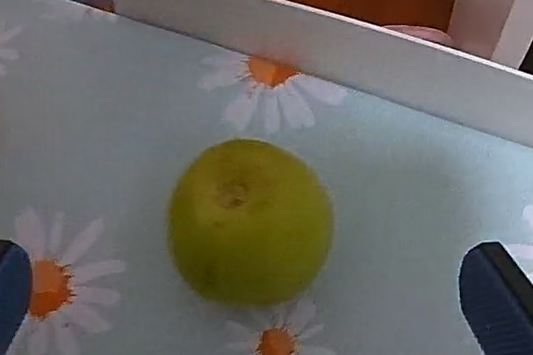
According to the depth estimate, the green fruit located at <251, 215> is 147 mm from the camera.
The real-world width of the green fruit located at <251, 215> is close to 48 mm.
